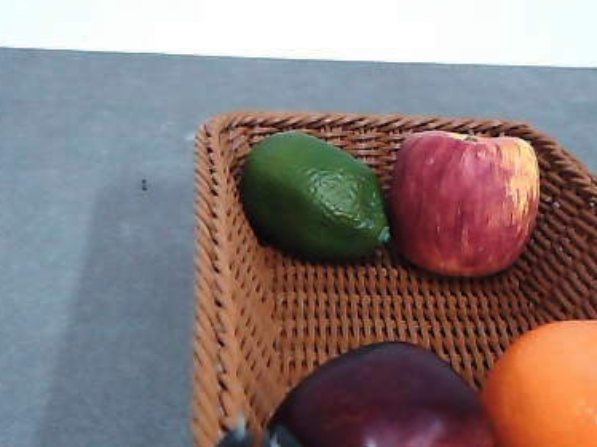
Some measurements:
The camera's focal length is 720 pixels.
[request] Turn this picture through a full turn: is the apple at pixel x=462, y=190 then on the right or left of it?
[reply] Right.
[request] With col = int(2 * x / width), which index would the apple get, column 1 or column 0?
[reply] Column 1.
